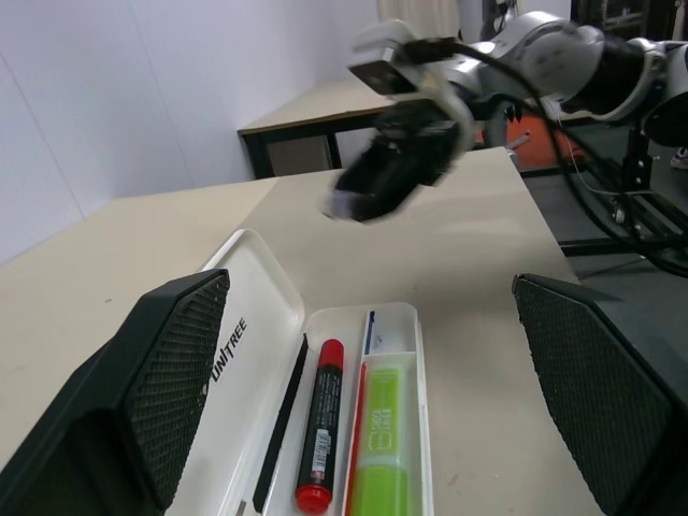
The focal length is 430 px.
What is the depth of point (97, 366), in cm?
6.2
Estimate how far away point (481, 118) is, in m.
0.32
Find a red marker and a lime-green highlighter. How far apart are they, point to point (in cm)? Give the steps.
Red marker: pixel (316, 472), depth ~ 20.5 cm
Lime-green highlighter: pixel (381, 478), depth ~ 19.7 cm
Difference in the image plane ~ 3.1 cm
Depth difference = 20.5 - 19.7 = 0.8 cm
Total distance = sqrt(difference in the image plane**2 + depth difference**2) = sqrt(3.1**2 + 0.8**2) = 3.2 cm
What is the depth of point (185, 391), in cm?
7.6
